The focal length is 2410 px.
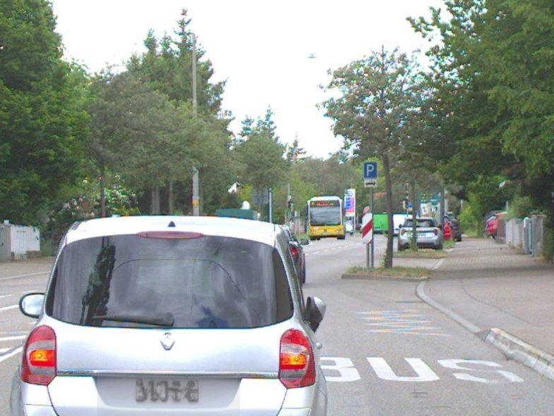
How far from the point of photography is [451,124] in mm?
61466

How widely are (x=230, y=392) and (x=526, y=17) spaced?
51278mm

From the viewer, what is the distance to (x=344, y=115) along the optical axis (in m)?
61.3

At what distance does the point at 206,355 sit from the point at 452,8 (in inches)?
1930

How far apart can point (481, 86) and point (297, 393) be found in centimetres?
4811

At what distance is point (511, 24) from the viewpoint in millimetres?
59950

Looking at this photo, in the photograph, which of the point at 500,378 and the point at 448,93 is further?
the point at 448,93

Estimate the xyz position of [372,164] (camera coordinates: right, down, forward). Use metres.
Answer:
(2.42, -1.09, 60.60)

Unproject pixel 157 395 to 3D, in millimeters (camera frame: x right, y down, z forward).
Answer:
(-588, 918, 11859)

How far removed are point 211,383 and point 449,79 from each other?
158 feet

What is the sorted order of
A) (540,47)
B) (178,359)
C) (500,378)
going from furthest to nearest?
(540,47)
(500,378)
(178,359)

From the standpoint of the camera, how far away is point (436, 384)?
23.2 metres

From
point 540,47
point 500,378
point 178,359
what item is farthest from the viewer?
point 540,47

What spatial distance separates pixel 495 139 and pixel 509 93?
1669 mm

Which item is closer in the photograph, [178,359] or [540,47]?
[178,359]

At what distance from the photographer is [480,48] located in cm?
5854

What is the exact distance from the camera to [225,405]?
1185 centimetres

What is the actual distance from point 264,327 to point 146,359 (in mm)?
629

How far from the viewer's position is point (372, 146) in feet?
193

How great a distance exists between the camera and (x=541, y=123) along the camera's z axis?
56733mm

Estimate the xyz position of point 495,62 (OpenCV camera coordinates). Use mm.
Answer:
(5296, -3487, 58620)

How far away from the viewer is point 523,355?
2861 cm
